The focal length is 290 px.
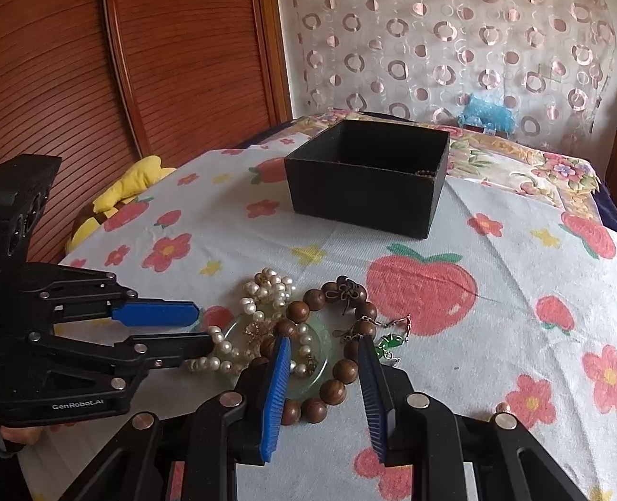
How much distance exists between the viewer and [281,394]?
0.295 feet

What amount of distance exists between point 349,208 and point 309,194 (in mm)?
39

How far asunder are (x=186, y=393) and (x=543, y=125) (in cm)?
217.9

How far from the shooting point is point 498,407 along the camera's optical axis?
0.110 meters

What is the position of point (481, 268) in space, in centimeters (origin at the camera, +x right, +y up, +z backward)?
(13.0, -1.2, -19.4)

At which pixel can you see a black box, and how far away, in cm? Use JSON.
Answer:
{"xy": [368, 179], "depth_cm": 21.7}

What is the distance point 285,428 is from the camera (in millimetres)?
130

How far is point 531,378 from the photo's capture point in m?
0.122

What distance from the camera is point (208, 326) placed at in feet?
0.561

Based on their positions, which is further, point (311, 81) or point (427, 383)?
point (311, 81)

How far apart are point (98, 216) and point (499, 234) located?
0.721 m

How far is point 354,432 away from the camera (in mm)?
124

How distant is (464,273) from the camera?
193 mm

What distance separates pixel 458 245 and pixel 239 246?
184 millimetres

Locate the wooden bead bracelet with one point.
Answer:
(339,374)

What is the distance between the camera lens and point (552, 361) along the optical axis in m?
0.125

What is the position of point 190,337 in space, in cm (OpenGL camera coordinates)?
(-6.9, -4.9, -15.4)

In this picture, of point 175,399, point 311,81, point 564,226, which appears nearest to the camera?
point 175,399

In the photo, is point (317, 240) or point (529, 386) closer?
point (529, 386)
